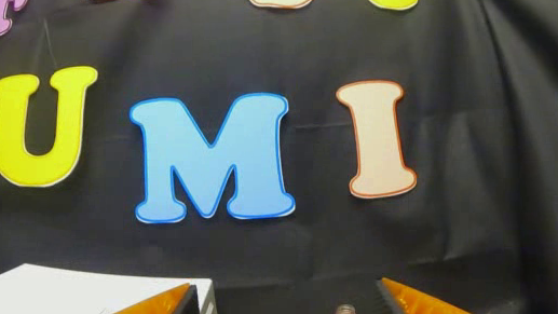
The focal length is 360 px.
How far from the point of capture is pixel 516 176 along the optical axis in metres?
0.678

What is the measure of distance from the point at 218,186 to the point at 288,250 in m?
0.228

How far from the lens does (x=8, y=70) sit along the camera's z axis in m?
0.691

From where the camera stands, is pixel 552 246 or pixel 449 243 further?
pixel 449 243

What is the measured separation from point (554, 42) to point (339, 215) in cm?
66.7

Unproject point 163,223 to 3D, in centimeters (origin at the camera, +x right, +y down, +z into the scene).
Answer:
(-26.0, 17.3, 73.5)

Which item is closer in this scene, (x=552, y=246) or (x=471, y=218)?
(x=552, y=246)

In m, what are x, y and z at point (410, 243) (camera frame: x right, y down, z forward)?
(0.318, 0.240, 0.770)

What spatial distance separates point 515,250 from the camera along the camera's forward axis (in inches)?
26.26

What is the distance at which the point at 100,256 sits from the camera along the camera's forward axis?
2.328 ft

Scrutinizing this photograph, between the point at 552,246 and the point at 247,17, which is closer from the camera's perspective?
the point at 552,246

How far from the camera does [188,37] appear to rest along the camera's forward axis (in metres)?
0.762

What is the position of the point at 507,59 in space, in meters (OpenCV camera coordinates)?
(0.557, -0.261, 0.672)

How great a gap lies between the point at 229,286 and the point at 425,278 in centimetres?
47.8

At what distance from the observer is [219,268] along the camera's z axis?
2.416ft

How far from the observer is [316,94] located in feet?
2.573

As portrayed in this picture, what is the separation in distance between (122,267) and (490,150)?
3.063ft

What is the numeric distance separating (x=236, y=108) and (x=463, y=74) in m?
0.586

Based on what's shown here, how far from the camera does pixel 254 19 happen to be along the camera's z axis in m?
0.783

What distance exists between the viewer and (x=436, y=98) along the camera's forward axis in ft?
2.601

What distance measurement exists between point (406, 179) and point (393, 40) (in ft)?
1.320
